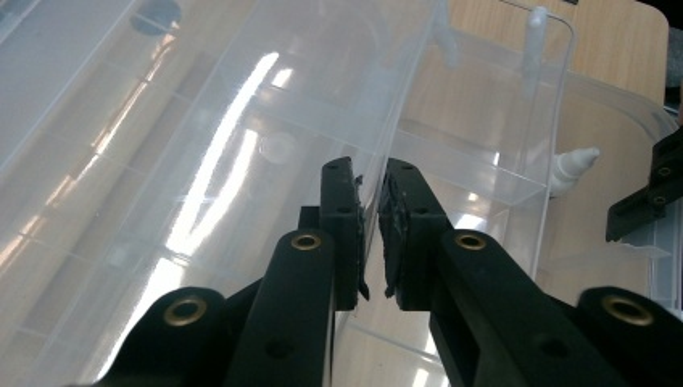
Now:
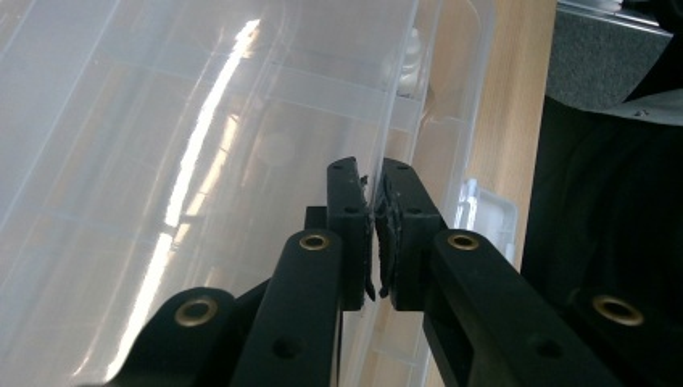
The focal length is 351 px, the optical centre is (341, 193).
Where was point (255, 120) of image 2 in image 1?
hidden
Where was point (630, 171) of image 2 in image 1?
out of view
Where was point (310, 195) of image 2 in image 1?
hidden
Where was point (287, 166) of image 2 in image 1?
hidden
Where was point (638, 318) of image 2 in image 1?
on the gripper
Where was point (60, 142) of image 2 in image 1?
[232, 209]
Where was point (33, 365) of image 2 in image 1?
out of view
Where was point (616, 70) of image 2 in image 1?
hidden
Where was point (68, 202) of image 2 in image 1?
[237, 272]
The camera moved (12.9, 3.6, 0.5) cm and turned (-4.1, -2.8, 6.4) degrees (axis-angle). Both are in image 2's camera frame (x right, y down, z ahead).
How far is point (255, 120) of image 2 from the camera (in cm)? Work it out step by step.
Same point in image 1: hidden, so can't triangulate
Estimated depth: about 24.6 cm
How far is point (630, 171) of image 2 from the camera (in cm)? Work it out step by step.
Same point in image 1: out of view, so can't triangulate
Estimated depth: about 28.0 cm
